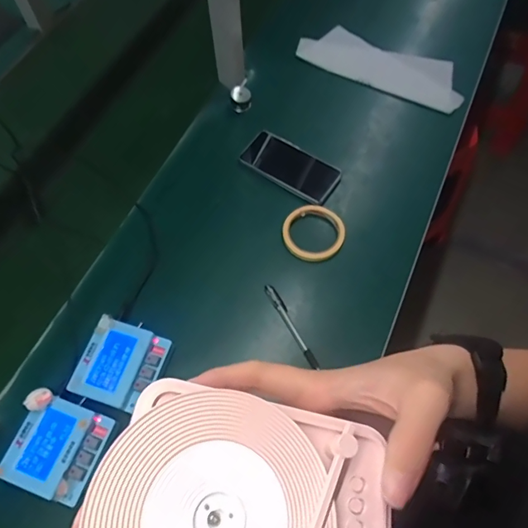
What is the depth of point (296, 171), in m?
0.74
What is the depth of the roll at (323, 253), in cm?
69.1
